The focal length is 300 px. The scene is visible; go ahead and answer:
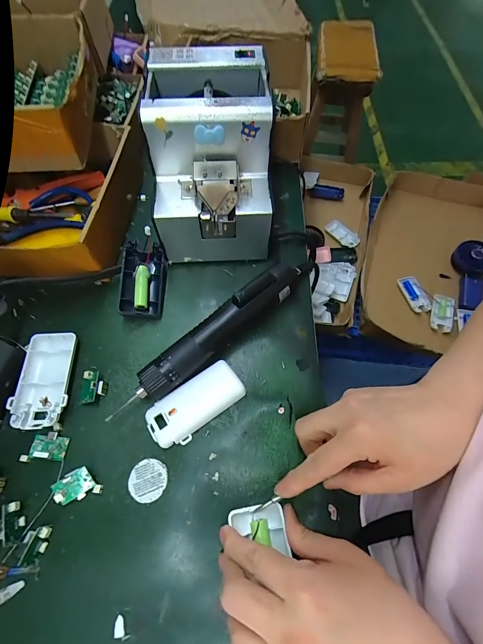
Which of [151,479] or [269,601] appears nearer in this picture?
[269,601]

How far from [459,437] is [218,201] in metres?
0.28

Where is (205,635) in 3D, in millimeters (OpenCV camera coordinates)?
(-27, 233, 226)

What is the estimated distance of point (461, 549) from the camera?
0.21 metres

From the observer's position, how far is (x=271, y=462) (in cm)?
26.9

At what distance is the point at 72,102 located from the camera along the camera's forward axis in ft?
1.04

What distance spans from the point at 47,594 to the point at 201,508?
0.13m

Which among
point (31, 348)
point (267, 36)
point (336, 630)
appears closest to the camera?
point (336, 630)

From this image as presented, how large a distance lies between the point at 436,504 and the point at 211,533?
182mm

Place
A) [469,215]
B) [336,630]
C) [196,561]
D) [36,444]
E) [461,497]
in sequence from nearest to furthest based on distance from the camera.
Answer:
[336,630], [461,497], [196,561], [36,444], [469,215]

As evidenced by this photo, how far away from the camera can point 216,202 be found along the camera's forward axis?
307 millimetres

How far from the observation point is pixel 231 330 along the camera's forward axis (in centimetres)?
31.3

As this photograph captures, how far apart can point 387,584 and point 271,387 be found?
0.530ft

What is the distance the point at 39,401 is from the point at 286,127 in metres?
0.44

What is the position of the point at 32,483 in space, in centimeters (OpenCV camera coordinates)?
(-18.6, 14.4, 27.1)

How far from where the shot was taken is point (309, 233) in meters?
0.83

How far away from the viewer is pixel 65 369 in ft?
0.99

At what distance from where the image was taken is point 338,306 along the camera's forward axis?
717 mm

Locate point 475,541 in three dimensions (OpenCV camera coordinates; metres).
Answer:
(0.152, 0.142, 0.197)

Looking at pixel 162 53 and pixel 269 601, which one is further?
pixel 162 53

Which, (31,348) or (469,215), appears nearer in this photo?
(31,348)

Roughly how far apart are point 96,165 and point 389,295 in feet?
2.49

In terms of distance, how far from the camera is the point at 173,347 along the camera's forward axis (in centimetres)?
29.1
